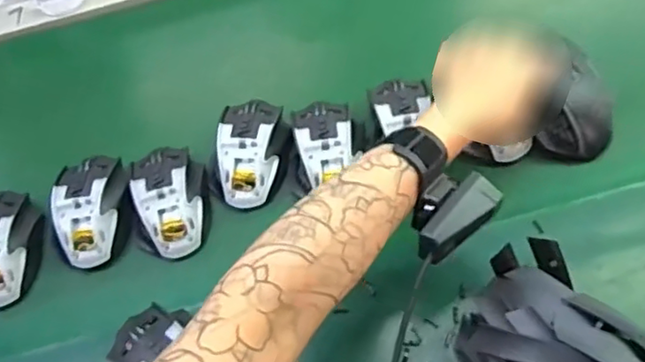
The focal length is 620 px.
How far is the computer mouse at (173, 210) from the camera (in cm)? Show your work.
Edges: (168, 147), (168, 259)
Actual size ~ 10.7 cm
Size in pixels = 259 - 147 = 112 px
Depth = focal length * actual size / size in pixels = 620 * 10.7 / 112 = 59.2 cm
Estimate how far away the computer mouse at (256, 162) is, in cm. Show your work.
Edges: (253, 99), (250, 210)
Actual size ~ 10.7 cm
Size in pixels = sqrt((253 - 250)**2 + (210 - 99)**2) = 111 px
Depth = focal length * actual size / size in pixels = 620 * 10.7 / 111 = 59.8 cm
